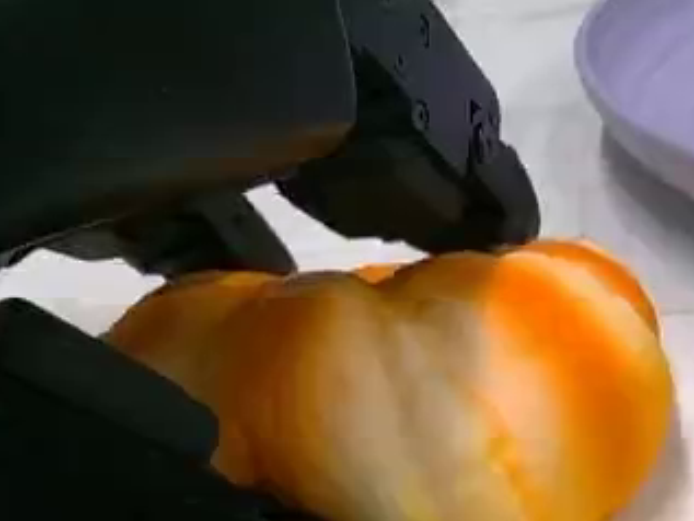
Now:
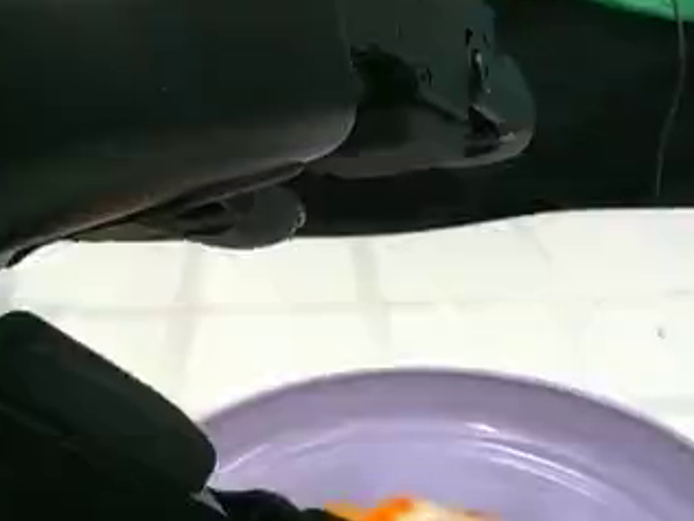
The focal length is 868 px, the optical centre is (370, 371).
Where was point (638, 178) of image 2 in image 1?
out of view
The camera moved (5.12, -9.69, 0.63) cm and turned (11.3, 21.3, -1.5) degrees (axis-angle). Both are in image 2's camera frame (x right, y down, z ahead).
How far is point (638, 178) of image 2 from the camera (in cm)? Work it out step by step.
Match in image 1: out of view, so can't triangulate
Estimated depth ≈ 77.6 cm
